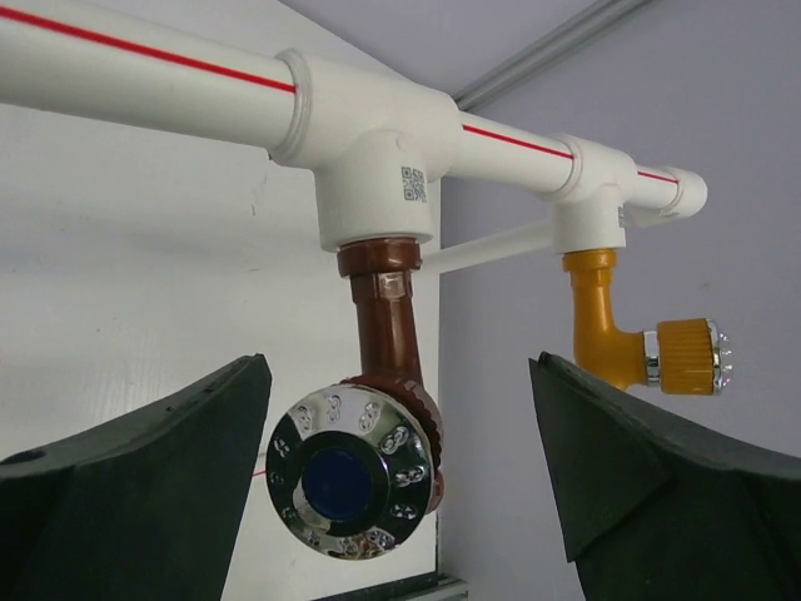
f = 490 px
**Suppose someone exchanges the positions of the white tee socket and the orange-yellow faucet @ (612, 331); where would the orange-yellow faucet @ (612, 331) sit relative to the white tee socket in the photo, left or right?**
left

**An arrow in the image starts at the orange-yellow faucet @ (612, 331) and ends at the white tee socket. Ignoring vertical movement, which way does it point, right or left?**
left

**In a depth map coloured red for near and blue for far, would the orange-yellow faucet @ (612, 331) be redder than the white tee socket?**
no

